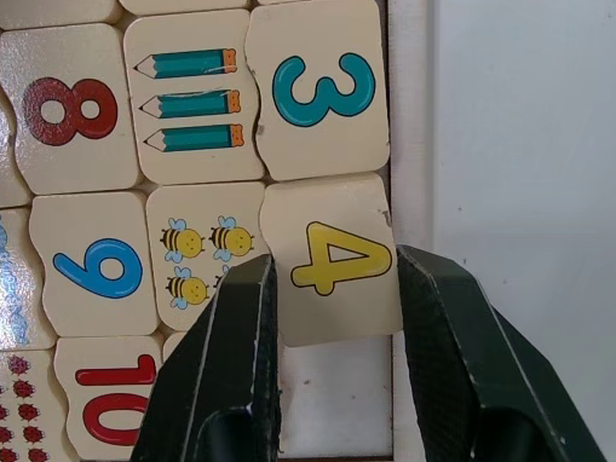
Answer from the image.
### Estimate depth: pixel (431,146). Measure in centimetres.
10.3

### Pixel (73,185) is how far from pixel (431,146) (centimetres)?
8.1

### Give me the range from the camera to pixel (404,127). Measure in centimetres.
10.2

### Kindly provide the distance between pixel (372,197) and pixel (404,127). Measure in centimetres.
1.7

### depth of pixel (97,300)
Measure in centimetres.
11.0

### So how far is pixel (84,449) from pixel (97,300) (centimetres)?
4.4

### Guess how far pixel (543,183) is from the lens. Measure in centimetres.
10.7

